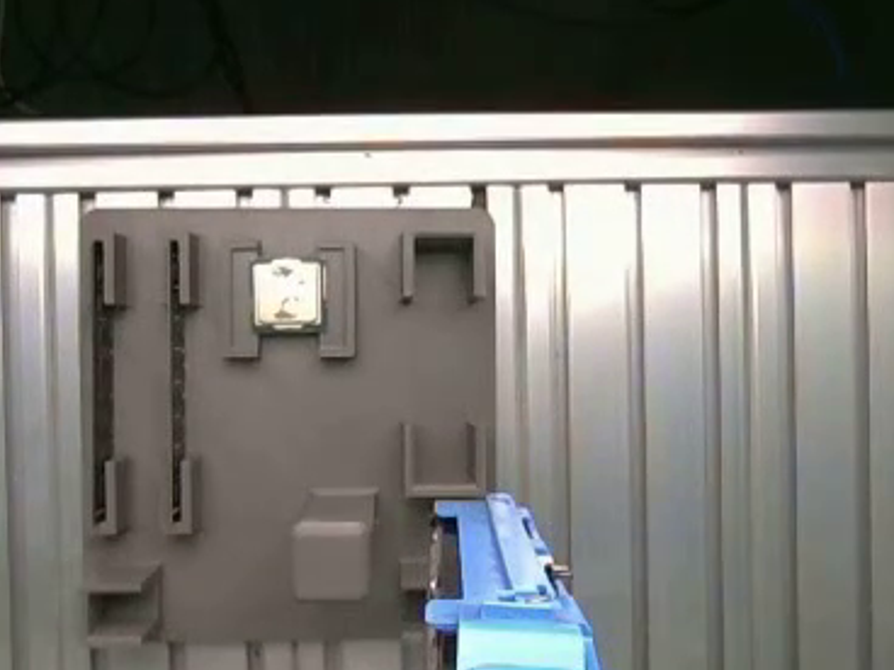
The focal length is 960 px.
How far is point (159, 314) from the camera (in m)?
0.474
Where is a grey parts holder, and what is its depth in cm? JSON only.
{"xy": [287, 370], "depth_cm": 48.0}
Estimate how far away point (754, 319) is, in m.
0.503
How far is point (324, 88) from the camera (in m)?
1.330
